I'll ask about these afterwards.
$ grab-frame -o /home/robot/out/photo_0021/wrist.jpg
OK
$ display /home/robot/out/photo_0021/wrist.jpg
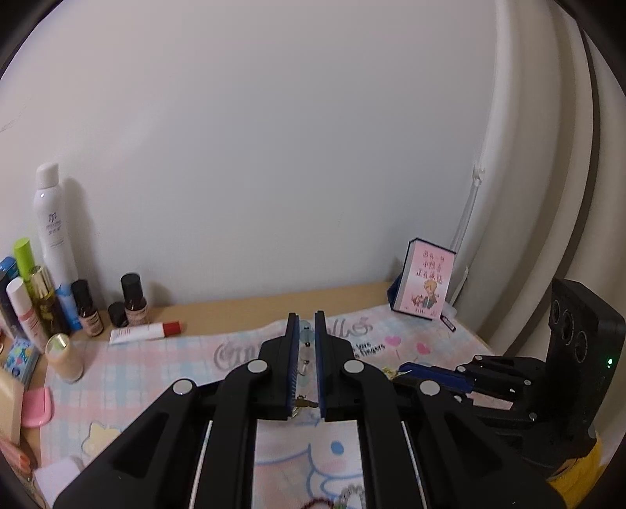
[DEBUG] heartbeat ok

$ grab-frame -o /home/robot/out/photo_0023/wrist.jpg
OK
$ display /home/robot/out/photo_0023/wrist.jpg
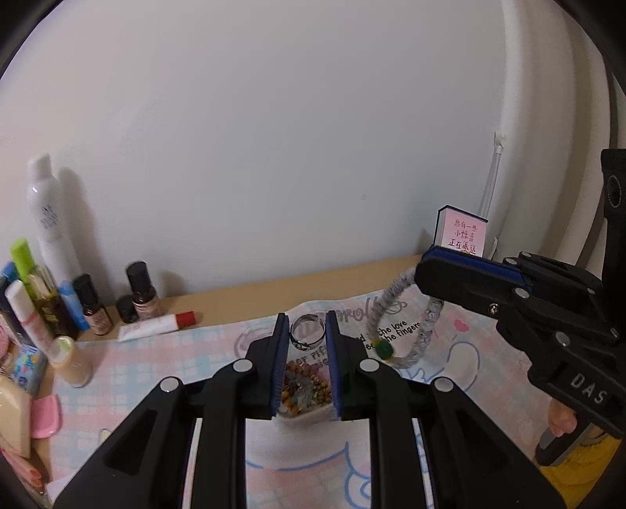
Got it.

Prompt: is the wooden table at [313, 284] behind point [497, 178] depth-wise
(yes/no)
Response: no

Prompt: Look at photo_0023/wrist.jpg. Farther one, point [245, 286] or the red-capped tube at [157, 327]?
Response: point [245, 286]

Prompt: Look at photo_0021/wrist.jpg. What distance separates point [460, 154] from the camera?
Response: 538 millimetres

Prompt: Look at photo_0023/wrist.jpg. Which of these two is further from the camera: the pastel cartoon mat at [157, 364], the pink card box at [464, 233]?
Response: the pink card box

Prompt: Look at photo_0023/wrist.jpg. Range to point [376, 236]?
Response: 469 millimetres

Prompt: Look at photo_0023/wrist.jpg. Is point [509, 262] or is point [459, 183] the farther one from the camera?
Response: point [459, 183]

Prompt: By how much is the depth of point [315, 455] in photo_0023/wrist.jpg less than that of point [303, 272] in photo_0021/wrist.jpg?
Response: 298 millimetres

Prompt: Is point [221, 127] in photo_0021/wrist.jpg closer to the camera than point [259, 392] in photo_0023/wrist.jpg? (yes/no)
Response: no

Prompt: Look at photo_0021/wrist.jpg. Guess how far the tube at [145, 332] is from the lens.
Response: 268 millimetres

